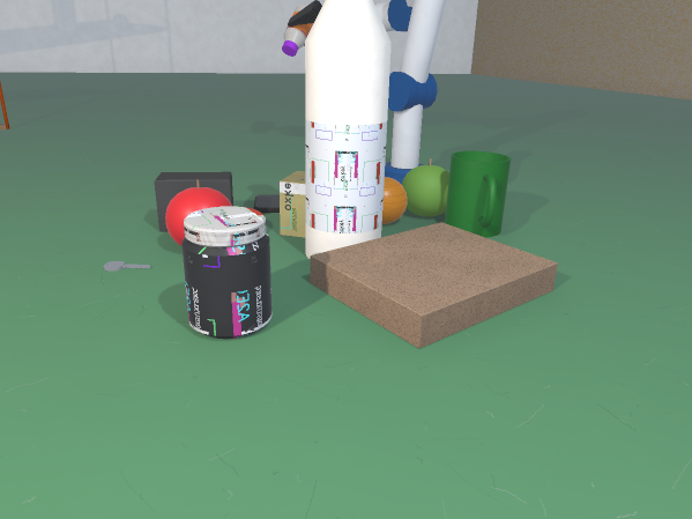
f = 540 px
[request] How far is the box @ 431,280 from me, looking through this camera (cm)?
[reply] 49.7 cm
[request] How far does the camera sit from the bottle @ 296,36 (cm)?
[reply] 104.7 cm
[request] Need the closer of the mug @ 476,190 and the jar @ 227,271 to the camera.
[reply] the jar
